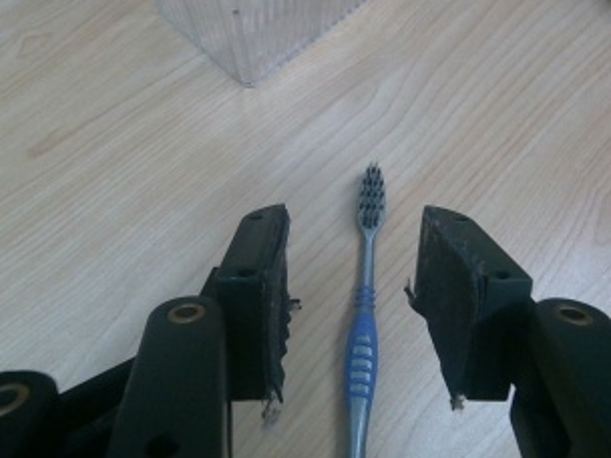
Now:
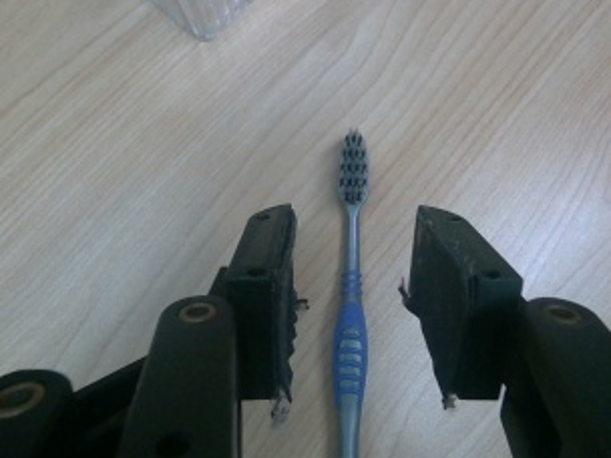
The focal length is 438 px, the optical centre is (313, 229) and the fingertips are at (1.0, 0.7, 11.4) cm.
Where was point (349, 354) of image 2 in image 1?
[361, 359]
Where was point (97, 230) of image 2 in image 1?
[139, 236]
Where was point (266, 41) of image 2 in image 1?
[301, 91]
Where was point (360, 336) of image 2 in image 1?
[372, 344]
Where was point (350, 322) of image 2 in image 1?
[363, 330]
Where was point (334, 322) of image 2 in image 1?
[348, 332]
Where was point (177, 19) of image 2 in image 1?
[228, 68]
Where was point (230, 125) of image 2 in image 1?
[264, 156]
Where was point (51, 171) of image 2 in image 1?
[105, 183]
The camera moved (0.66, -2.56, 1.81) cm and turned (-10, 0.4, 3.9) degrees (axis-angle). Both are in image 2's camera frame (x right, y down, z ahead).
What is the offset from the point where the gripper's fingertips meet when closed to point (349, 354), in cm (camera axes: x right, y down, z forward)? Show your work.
In image 1: (361, 359)
Lens distortion: small
Without the rotation = (361, 359) rotated by (10, -0.4, -3.9) degrees = (362, 276)
Parallax in y = 276 - 354 = -78 px
Pixels from centre = 276 - 229 = 47 px
Depth = (focal length × move down - pixels from centre × move ahead) / parallax = (438 × (-2.56) - 47 × 1.81) / (-78) = (-1121.28 - 85.07) / (-78) = -1206.35 / (-78) = 15.5 cm
Right of the camera = (x - centre x) × depth / focal length = (349 - 313) × 15.5 / 438 = 1.3 cm
Down from the camera = (y - centre y) × depth / focal length = (354 - 229) × 15.5 / 438 = 4.4 cm
Offset = (right, down, depth) - fingertips = (1.3, 4.4, 15.5) - (1.0, 0.7, 11.4) = (0.3, 3.7, 4.1) cm
Would the fingertips close on that exact spot? no
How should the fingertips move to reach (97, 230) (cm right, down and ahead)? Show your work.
In image 1: (139, 236)
Lens distortion: small
Without the rotation = (139, 236) rotated by (10, -0.4, -3.9) degrees = (132, 171)
Parallax in y = 171 - 230 = -59 px
Pixels from centre = 171 - 229 = -58 px
Depth = (focal length × move down - pixels from centre × move ahead) / parallax = (438 × (-2.56) - (-58) × 1.81) / (-59) = (-1121.28 - (-104.98)) / (-59) = -1016.3 / (-59) = 17.2 cm
Right of the camera = (x - centre x) × depth / focal length = (97 - 313) × 17.2 / 438 = -8.5 cm
Down from the camera = (y - centre y) × depth / focal length = (230 - 229) × 17.2 / 438 = 0.0 cm
Offset = (right, down, depth) - fingertips = (-8.5, 0.0, 17.2) - (1.0, 0.7, 11.4) = (-9.5, -0.7, 5.8) cm
Would the fingertips close on that exact spot? no
